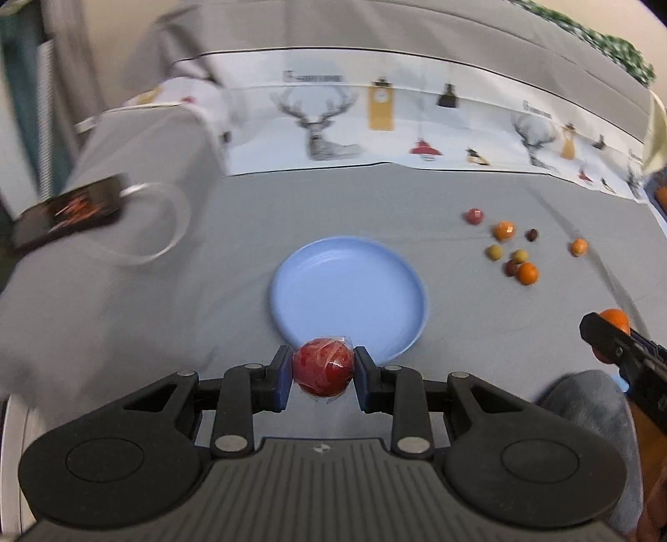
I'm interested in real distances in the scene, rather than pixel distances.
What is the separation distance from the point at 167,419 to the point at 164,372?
0.829 feet

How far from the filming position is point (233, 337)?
0.363 metres

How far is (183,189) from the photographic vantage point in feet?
1.264

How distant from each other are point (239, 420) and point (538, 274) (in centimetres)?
56.1

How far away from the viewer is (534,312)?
0.411 m

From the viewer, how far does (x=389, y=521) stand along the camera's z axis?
0.129ft

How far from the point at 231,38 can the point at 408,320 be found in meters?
0.643

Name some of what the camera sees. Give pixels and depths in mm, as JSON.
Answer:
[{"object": "blue plate", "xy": [316, 267], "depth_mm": 433}, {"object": "grey bedspread", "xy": [375, 200], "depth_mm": 544}]

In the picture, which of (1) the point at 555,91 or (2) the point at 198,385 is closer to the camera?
(2) the point at 198,385

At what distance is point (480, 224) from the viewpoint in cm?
52.3

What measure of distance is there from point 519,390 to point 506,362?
4.6 cm

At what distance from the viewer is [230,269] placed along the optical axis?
0.426 metres

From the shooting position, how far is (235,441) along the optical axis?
0.061 metres

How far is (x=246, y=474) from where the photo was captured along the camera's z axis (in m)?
0.050

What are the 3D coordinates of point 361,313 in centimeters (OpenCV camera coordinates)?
(4.7, 4.6, 39.7)

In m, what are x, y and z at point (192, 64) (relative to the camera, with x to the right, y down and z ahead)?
(-0.288, -0.466, 0.513)

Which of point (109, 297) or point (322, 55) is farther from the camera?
point (322, 55)
